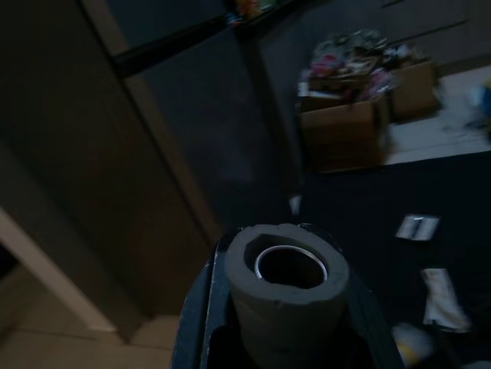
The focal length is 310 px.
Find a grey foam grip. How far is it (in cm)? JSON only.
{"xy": [281, 323], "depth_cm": 6.0}
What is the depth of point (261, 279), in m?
0.064
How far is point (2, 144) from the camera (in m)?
0.879
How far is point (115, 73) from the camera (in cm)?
63.2
